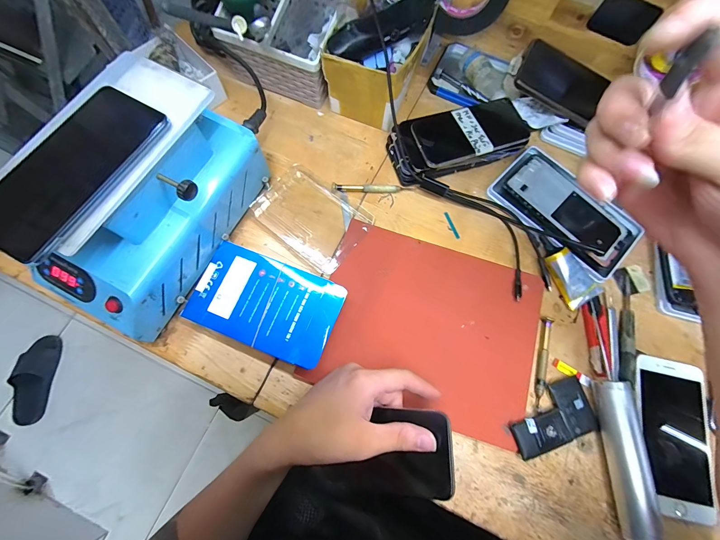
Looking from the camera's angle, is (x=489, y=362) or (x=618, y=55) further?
(x=618, y=55)

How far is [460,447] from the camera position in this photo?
0.329m

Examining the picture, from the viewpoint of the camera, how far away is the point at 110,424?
1019 millimetres

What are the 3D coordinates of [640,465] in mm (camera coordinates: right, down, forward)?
(277, 193, 304)

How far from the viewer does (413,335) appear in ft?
1.160

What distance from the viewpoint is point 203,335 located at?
1.164ft

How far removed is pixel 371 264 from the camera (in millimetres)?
369

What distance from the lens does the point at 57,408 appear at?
1.016 metres

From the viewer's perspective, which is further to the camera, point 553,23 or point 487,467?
point 553,23

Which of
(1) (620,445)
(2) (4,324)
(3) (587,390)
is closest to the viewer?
(1) (620,445)

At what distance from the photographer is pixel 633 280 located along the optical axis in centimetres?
38.9

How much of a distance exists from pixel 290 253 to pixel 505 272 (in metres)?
0.266

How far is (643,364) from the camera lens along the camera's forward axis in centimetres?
35.4

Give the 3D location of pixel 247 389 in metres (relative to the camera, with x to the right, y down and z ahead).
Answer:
(-0.123, 0.131, 0.337)

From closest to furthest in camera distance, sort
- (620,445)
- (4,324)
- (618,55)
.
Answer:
1. (620,445)
2. (618,55)
3. (4,324)

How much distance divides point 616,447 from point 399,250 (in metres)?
0.306

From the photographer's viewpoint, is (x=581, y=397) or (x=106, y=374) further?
(x=106, y=374)

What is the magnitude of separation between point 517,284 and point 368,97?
29.7 centimetres

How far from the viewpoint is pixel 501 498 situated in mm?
317

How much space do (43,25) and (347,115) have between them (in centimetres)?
89.0

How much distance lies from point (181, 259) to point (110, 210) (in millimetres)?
81

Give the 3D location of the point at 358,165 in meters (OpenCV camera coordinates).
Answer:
(-0.002, -0.145, 0.425)

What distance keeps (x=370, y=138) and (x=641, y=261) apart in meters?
0.388
